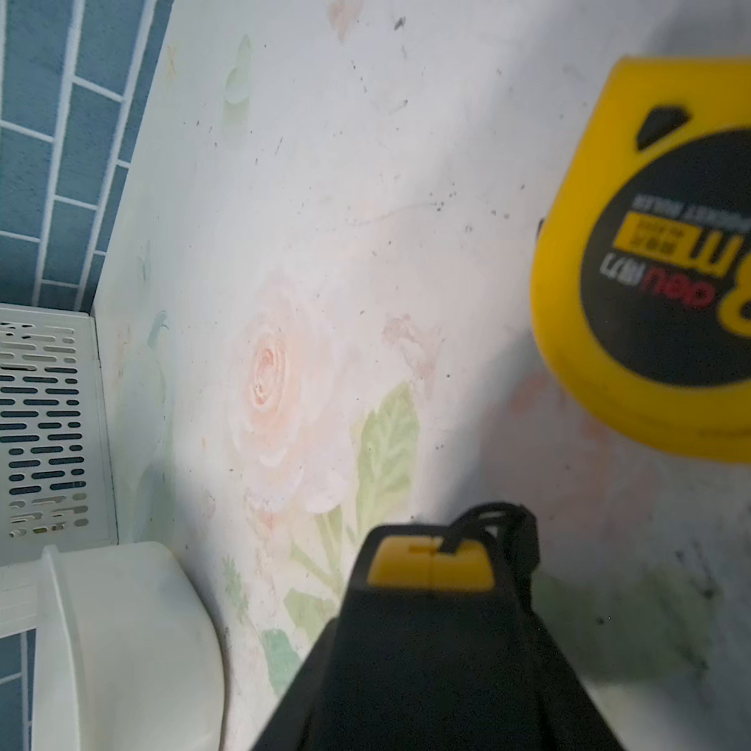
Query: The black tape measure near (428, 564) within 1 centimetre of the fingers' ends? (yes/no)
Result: no
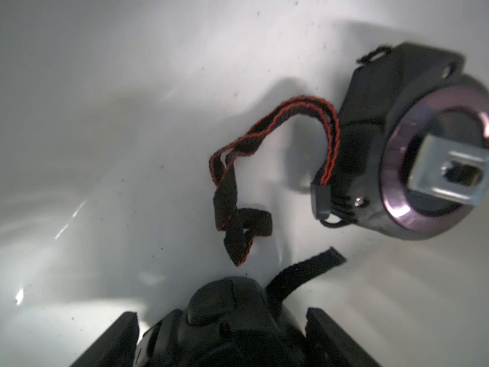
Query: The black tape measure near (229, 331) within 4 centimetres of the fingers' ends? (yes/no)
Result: yes
